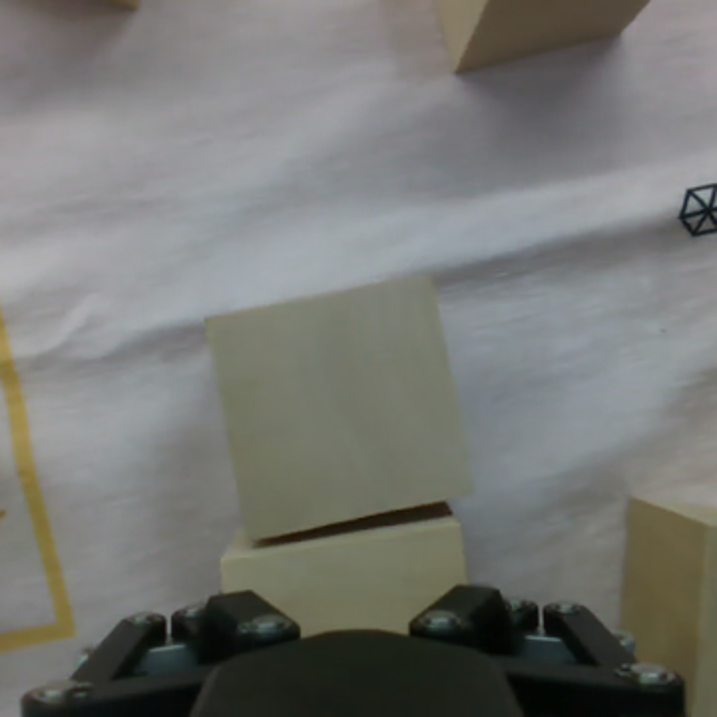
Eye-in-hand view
the cube at [331, 361] depth (from camera): 22.7 cm.
the cube at [331, 361] measured width: 5.8 cm.
